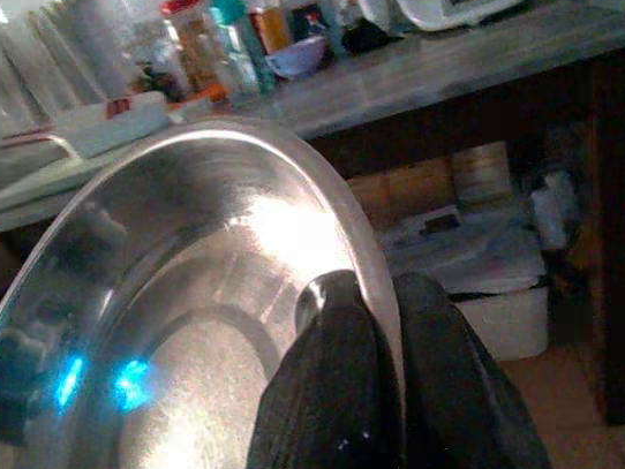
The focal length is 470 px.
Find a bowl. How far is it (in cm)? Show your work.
Pixel: (294, 61)
Edges: (274, 70), (324, 49)
Apparent size = sqrt((324 - 274)^2 + (70 - 49)^2) = 54 px
Actual size: about 11.8 cm
Distance = focal length * actual size / apparent size = 470 * 11.8 / 54 = 102.7 cm
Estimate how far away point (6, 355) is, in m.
0.171
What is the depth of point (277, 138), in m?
0.110
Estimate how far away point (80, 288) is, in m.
0.176
